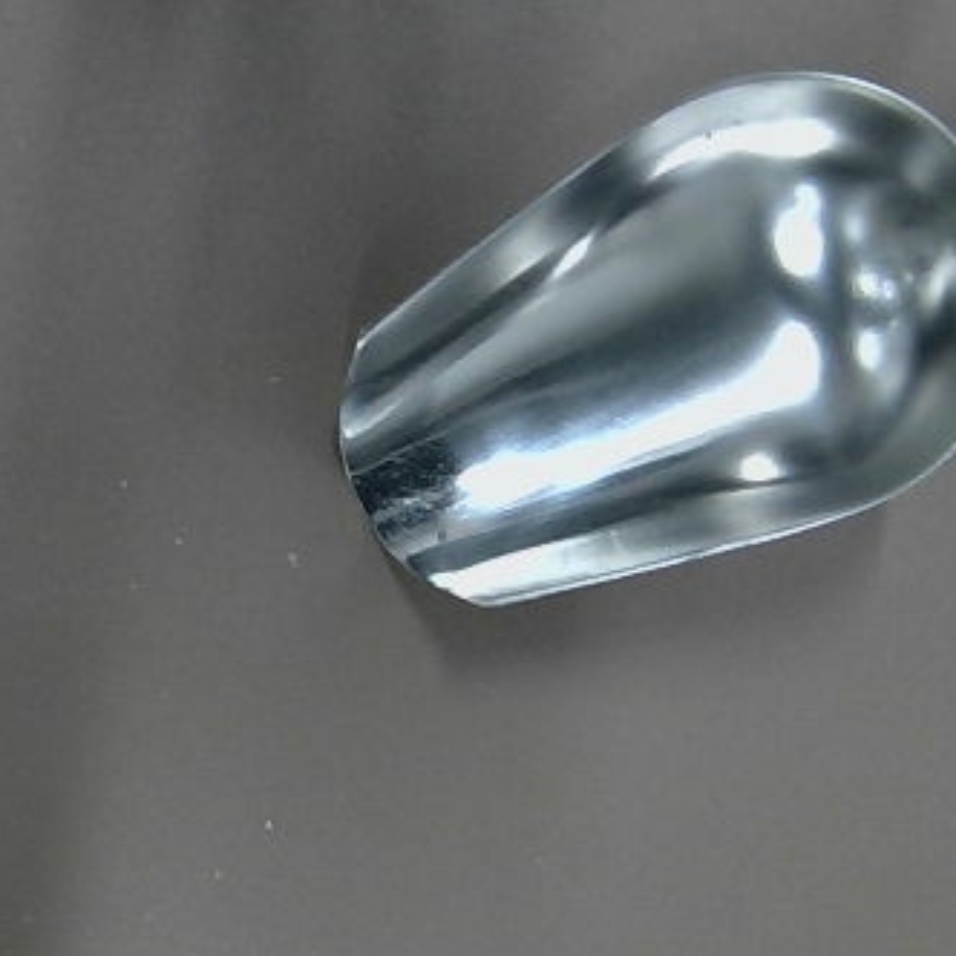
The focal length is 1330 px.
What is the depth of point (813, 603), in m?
0.319
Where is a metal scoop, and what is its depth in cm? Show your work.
Location: (689, 341)
Edges: (720, 91), (856, 513)
Size in the image = sqrt((856 - 720)**2 + (513 - 91)**2) = 443 px
Actual size ~ 9.7 cm
Depth = focal length * actual size / size in the image = 1330 * 9.7 / 443 = 29.1 cm
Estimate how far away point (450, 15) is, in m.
0.321
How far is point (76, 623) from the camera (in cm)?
30.9
